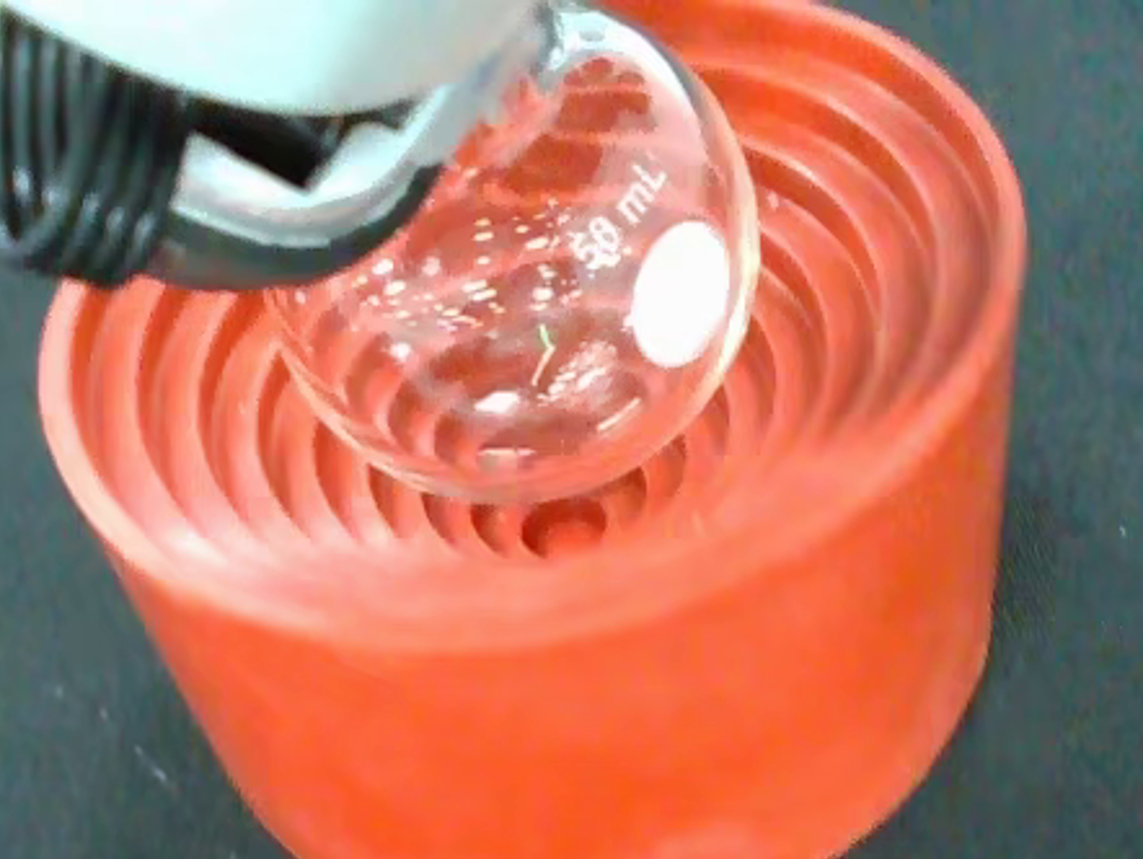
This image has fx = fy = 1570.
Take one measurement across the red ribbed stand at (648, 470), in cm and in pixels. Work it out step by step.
True size ≈ 8.6 cm
Edges: (192, 707), (1023, 276)
Size in pixels = √((1023 − 192)² + (707 − 276)²) = 936 px
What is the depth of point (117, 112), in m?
0.106
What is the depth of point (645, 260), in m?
0.141
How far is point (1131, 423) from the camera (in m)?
0.189
